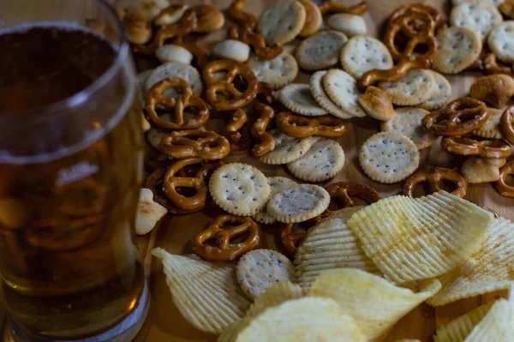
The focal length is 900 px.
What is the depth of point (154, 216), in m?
0.399
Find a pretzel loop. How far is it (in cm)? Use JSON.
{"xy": [225, 238], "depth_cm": 39.2}
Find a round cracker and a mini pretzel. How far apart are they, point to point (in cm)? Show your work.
Round cracker: at (298, 203), depth ≈ 40.2 cm
Mini pretzel: at (309, 125), depth ≈ 43.4 cm
Gap across the image ≈ 3.7 cm
Depth gap = 43.4 - 40.2 = 3.2 cm
Distance = √(gap across the image² + depth gap²) = √(3.7² + 3.2²) = 4.9 cm
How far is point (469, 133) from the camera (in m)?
0.438
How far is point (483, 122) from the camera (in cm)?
43.5
